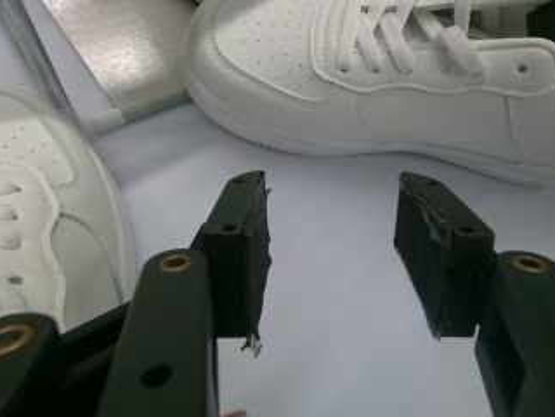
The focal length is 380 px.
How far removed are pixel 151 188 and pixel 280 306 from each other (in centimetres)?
10.1

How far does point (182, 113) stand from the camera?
257mm

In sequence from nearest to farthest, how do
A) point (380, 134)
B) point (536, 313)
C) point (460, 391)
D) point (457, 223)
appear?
1. point (536, 313)
2. point (457, 223)
3. point (460, 391)
4. point (380, 134)

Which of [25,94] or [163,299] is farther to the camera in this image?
[25,94]

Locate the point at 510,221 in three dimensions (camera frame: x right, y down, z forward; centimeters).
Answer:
(15.2, 0.8, 23.2)

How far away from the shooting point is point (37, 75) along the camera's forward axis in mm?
201

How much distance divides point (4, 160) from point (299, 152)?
0.149 metres

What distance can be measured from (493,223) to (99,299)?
0.731 ft

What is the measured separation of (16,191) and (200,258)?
9.5 cm

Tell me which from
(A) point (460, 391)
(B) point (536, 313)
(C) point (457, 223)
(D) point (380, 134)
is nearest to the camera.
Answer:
(B) point (536, 313)

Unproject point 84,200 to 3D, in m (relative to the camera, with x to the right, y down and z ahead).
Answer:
(-0.076, -0.003, 0.155)

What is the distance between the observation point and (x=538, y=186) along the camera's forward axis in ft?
0.808

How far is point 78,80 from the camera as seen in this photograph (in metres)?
0.264

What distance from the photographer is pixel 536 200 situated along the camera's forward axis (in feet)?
0.802

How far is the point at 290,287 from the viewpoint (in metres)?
0.196

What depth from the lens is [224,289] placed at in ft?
0.270

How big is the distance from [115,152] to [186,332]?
0.201m

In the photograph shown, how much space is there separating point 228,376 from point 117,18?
11.16 inches

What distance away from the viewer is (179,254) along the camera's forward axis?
80 millimetres

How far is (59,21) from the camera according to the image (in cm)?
29.7

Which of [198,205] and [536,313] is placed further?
[198,205]

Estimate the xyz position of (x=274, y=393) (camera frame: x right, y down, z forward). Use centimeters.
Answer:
(-0.1, 8.3, 16.8)

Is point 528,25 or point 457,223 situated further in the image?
point 528,25
